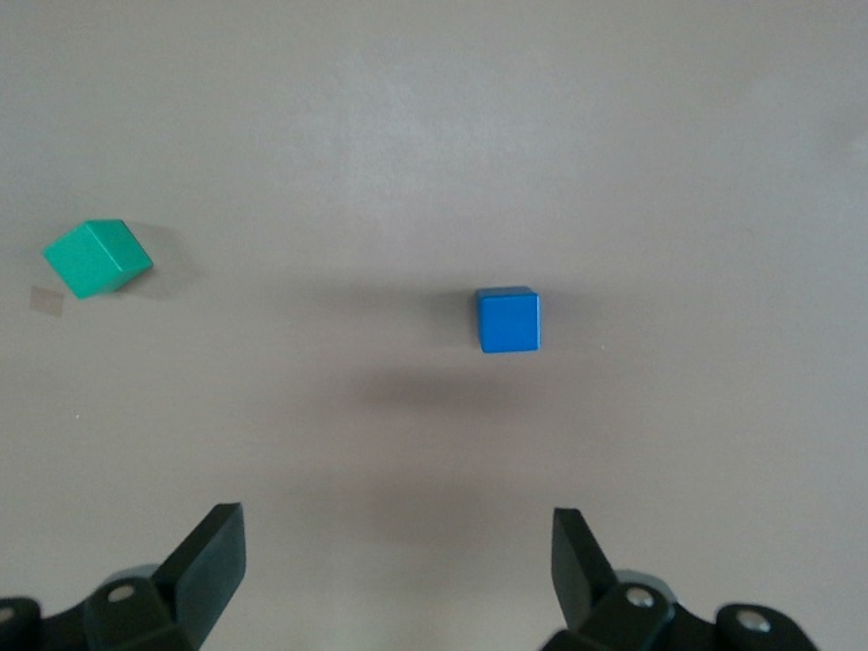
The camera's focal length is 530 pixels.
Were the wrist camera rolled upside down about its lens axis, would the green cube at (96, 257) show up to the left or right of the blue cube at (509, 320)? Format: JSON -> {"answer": "right"}
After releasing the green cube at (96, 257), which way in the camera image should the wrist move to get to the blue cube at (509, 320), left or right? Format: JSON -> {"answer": "right"}
